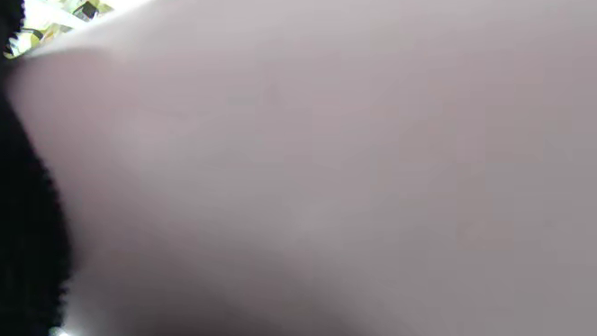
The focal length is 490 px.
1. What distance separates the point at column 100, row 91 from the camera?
I'd say 6.4 centimetres.
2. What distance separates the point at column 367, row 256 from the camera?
I'd say 6.3 centimetres.
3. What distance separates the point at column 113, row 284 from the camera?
I'd say 6.8 centimetres.
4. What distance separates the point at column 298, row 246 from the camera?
I'd say 6.4 centimetres.
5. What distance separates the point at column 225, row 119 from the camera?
I'd say 6.2 centimetres.
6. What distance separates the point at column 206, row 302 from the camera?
I'd say 6.7 centimetres.
